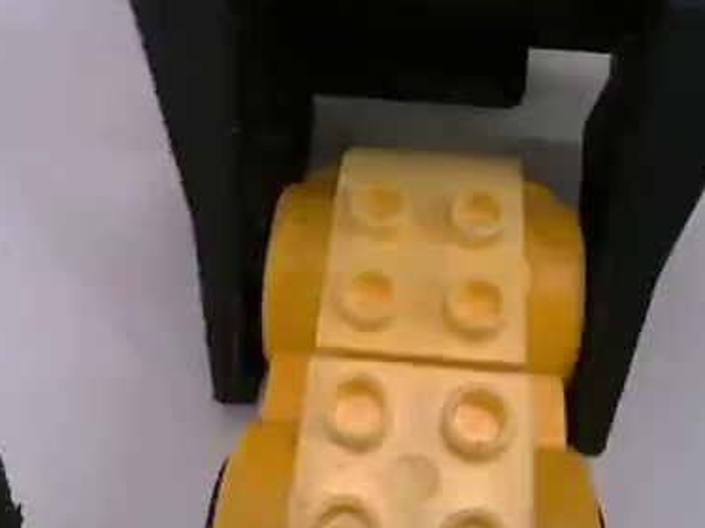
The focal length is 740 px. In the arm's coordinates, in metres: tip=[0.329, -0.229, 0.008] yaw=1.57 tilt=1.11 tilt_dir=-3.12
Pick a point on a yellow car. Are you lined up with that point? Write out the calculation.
Yellow car: at (409, 495)
Going straight down, the gripper lands at: (375, 503)
Error right in the image ≈ 0.005 m
Error up in the image ≈ 0.001 m
Image right, in the arm's axes = (cos(yaw), sin(yaw)) = (cos(1.57), sin(1.57)) = (0.001, 1.000)
Image up, in the arm's axes = (-sin(yaw), cos(yaw)) = (-1.000, 0.001)
Move = error right · image right + error up · image up = 0.005 · (0.001, 1.000) + 0.001 · (-1.000, 0.001) = (-0.001, 0.005) m
Target = tip + move = (0.329, -0.229) + (-0.001, 0.005) = (0.328, -0.224) m
Length of the move = √((-0.001)² + 0.005²) = 0.005 m
Lined up (within 0.02 m)? 0.005 < 0.02, so yes
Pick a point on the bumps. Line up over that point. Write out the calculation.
Bumps: at (477, 423)
Going straight down, the gripper lands at: (375, 503)
Error right in the image ≈ 0.015 m
Error up in the image ≈ 0.012 m
Image right, in the arm's axes = (cos(yaw), sin(yaw)) = (cos(1.57), sin(1.57)) = (0.001, 1.000)
Image up, in the arm's axes = (-sin(yaw), cos(yaw)) = (-1.000, 0.001)
Move = error right · image right + error up · image up = 0.015 · (0.001, 1.000) + 0.012 · (-1.000, 0.001) = (-0.012, 0.015) m
Target = tip + move = (0.329, -0.229) + (-0.012, 0.015) = (0.317, -0.214) m
Length of the move = √((-0.012)² + 0.015²) = 0.019 m
Already lined up (within 0.02 m)? 0.019 < 0.02, so yes
